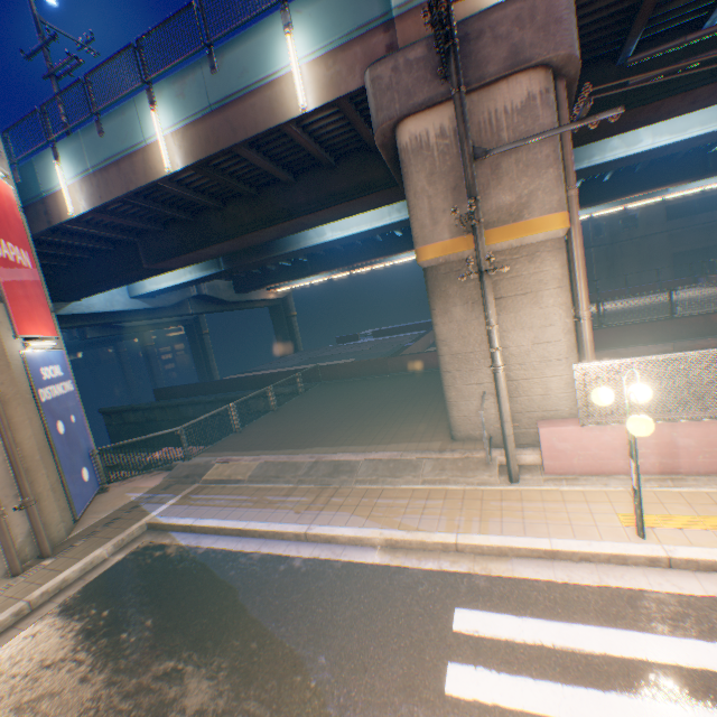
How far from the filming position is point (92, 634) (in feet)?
18.4

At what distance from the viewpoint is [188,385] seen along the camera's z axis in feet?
81.3

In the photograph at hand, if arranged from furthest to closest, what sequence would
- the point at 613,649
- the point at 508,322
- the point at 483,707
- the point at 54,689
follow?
1. the point at 508,322
2. the point at 54,689
3. the point at 613,649
4. the point at 483,707

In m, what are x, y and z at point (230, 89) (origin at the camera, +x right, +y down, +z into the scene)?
(-3.65, -7.67, 10.20)

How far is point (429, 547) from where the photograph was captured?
5.97 m

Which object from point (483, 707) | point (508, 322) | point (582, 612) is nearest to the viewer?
point (483, 707)

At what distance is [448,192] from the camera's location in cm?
806

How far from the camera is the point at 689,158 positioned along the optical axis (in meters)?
21.9

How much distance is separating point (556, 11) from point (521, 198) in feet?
10.7

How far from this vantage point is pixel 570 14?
22.4 ft

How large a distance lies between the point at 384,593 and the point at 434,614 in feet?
2.65

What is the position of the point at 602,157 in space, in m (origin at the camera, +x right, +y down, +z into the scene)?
(9.91, -8.18, 14.58)

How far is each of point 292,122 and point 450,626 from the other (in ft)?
38.4

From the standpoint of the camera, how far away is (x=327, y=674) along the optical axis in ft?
14.0

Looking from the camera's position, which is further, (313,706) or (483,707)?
(313,706)

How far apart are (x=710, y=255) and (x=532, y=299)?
4958cm

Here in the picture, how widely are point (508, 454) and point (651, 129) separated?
15281mm

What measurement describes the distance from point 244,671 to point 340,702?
53.9 inches

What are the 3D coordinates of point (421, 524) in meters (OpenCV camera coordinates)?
(1.13, 2.96, 6.39)

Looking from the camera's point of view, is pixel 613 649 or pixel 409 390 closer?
pixel 613 649

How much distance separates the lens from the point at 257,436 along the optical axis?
42.5 ft

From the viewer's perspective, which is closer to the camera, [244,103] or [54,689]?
[54,689]

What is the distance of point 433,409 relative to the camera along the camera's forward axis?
476 inches
